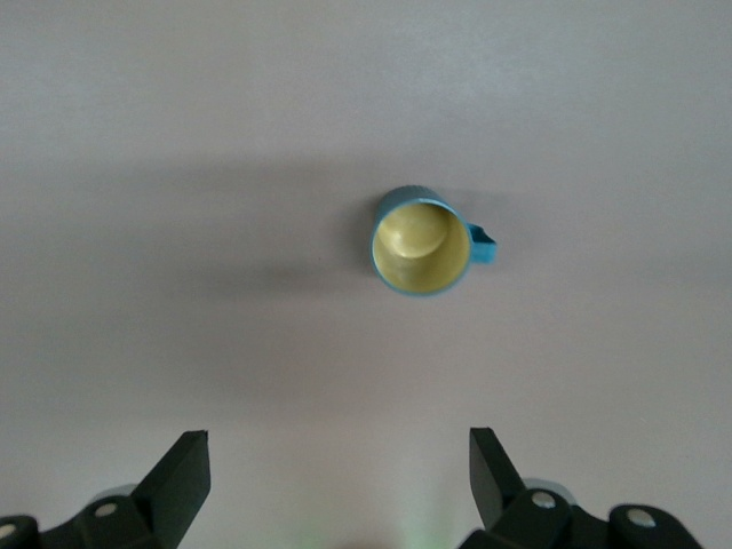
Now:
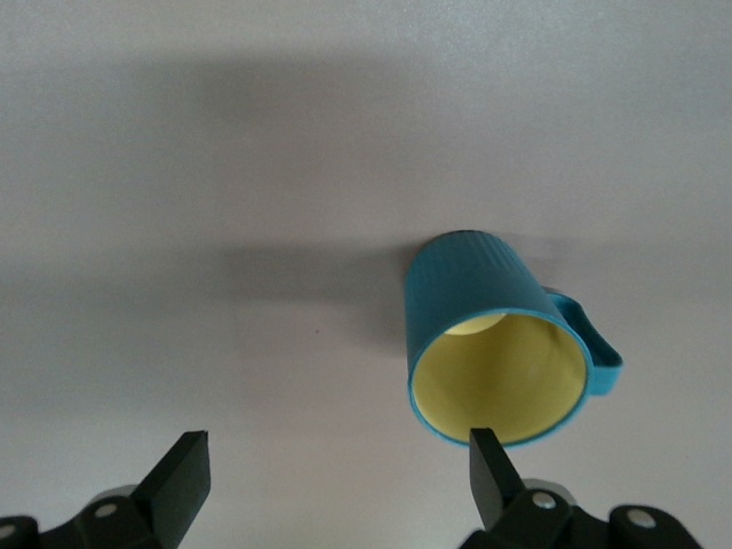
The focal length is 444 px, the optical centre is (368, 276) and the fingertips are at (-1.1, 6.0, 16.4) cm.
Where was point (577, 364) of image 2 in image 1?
[463, 241]
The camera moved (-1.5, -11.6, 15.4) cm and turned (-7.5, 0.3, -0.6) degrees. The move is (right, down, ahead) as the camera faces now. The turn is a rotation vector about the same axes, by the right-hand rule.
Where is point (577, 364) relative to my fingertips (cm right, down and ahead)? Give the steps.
Same point in image 1: (463, 241)
Lens distortion: small
Without the rotation = (463, 241) rotated by (7.5, -0.3, 0.6) degrees = (463, 183)
Disparity in y = 183 - 364 = -181 px
Pixels from centre = 183 - 276 = -93 px
Depth = (focal length × move down - pixels from centre × move ahead) / disparity = (444 × (-11.6) - (-93) × 15.4) / (-181) = (-5150.4 - (-1432.2)) / (-181) = -3718.2 / (-181) = 20.5 cm
Right of the camera = (x - centre x) × depth / focal length = (577 - 368) × 20.5 / 444 = 9.6 cm
Down from the camera = (y - centre y) × depth / focal length = (364 - 276) × 20.5 / 444 = 4.1 cm
From the fingertips = (right, down, depth) - fingertips = (9.6, 4.1, 20.5) - (-1.1, 6.0, 16.4) = (10.7, -1.9, 4.1) cm
Between the fingers? no
